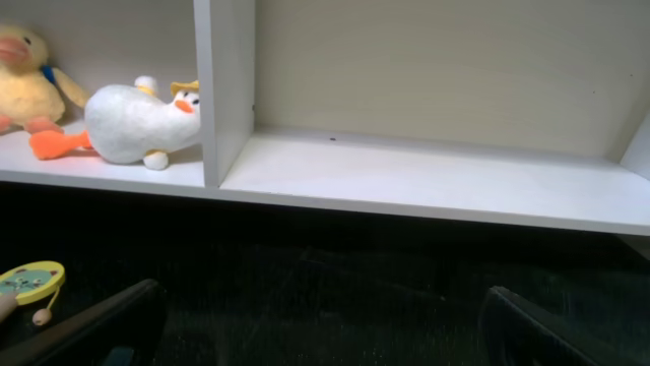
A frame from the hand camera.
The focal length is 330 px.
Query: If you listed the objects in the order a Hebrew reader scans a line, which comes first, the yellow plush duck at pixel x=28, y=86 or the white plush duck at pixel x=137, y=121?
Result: The white plush duck.
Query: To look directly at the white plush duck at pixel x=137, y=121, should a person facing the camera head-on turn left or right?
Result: Right.
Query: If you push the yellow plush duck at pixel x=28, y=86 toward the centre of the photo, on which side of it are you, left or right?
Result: Left.
